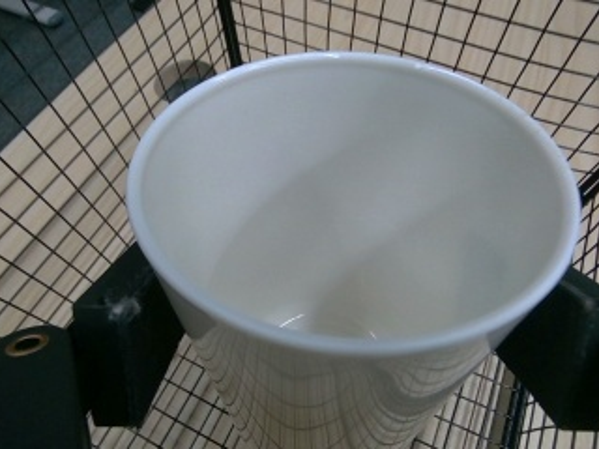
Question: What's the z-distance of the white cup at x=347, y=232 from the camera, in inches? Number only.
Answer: 4.5

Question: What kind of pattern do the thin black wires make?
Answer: A grid of crossing lines

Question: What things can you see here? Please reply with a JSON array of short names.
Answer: ["white cup", "dark gripper jaws", "black wire mesh", "pale wood-look surface", "dark floor area"]

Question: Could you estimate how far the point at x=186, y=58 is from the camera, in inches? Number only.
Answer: 13.0

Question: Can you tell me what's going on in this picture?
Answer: A glossy white cup, seen from above, sits between the dark jaws of a gripper, with black wire mesh around it and a pale wood-look surface beyond.

